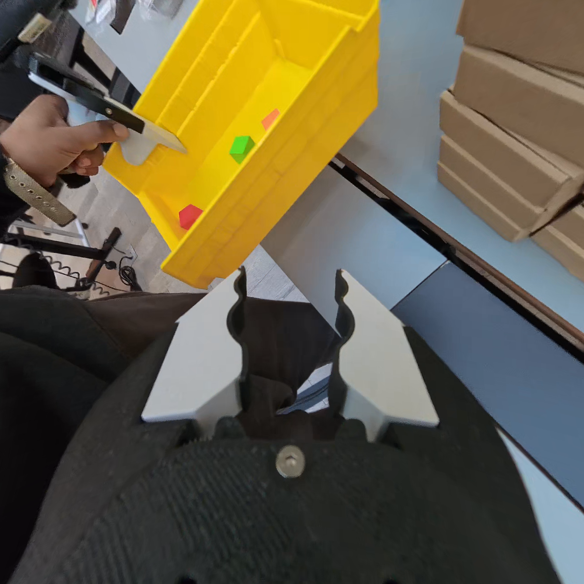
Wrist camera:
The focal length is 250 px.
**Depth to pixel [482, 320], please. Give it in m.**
About 0.26 m from the camera.

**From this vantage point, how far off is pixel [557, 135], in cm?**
It's about 14 cm away.

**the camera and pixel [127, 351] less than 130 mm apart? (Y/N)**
N

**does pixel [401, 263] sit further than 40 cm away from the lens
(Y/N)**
N

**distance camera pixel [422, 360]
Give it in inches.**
Roughly 3 in from the viewpoint.

